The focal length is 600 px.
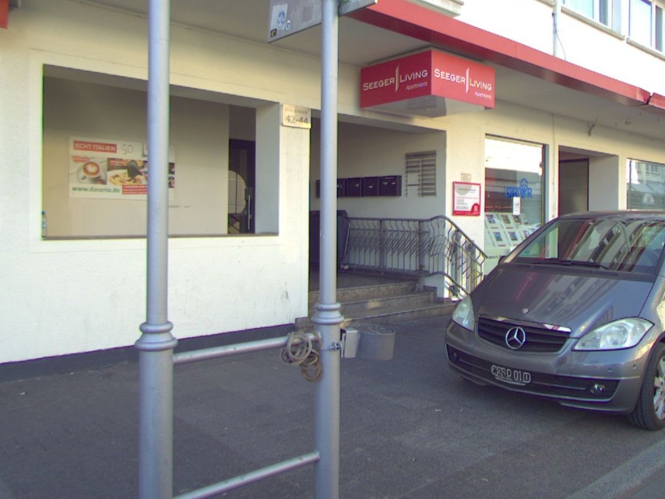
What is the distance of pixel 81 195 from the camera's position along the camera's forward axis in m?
7.52

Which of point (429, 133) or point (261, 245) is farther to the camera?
point (429, 133)

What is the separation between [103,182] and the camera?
7.70 m

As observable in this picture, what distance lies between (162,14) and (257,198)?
16.7 feet

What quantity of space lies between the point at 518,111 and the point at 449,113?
1903 millimetres

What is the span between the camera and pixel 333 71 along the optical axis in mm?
2747

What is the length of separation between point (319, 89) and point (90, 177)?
306cm

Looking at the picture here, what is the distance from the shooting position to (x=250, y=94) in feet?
22.0

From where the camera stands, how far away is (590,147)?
12.3 meters

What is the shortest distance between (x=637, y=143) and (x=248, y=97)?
33.4 ft

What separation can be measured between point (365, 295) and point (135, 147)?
144 inches

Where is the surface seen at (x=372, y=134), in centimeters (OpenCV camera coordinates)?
(69, -190, 1016)

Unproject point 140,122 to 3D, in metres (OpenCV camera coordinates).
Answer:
(-2.53, -1.62, 7.95)

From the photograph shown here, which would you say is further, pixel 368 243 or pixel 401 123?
pixel 368 243

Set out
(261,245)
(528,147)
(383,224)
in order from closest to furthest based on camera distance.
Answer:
(261,245) < (383,224) < (528,147)

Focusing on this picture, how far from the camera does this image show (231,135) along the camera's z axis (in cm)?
1071

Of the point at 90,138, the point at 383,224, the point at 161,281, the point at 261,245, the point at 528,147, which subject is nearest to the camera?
the point at 161,281

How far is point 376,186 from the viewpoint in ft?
32.8

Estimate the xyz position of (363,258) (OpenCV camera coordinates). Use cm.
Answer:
(54, 15, 1042)

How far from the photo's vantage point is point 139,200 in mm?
7994

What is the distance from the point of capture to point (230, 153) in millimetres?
8734

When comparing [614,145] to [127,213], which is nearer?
[127,213]

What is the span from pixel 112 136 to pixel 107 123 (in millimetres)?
166
